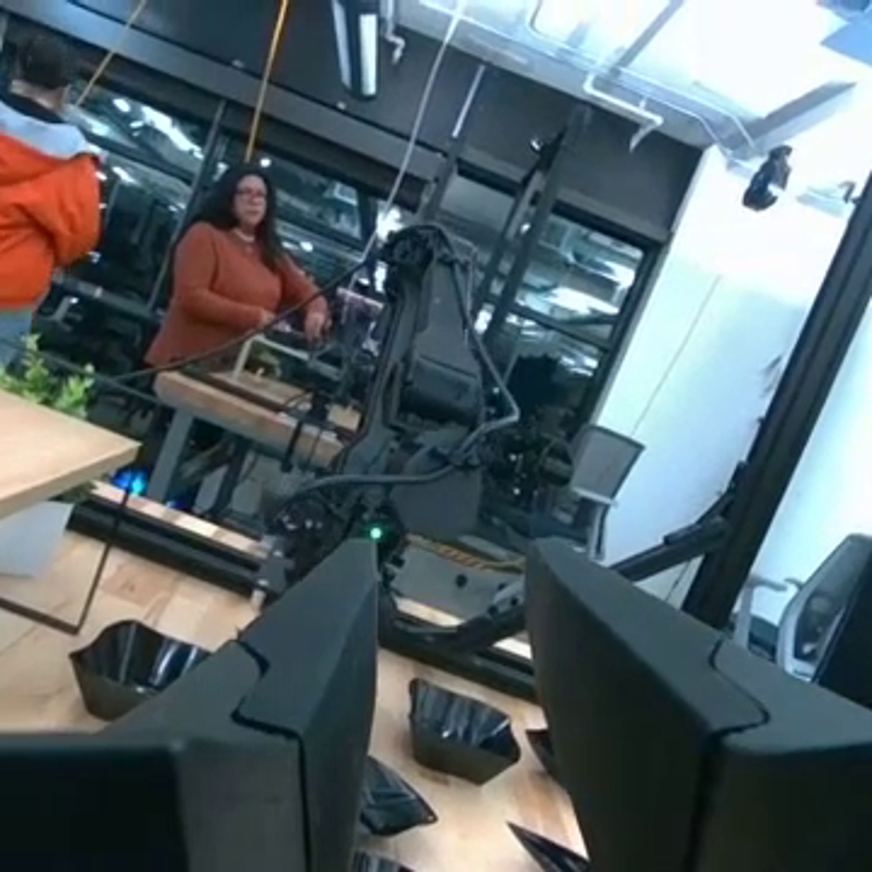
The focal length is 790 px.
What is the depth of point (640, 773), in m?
0.07
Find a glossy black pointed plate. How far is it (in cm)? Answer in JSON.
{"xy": [463, 737], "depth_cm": 56.9}
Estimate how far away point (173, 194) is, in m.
4.38
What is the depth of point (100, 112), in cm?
437.1
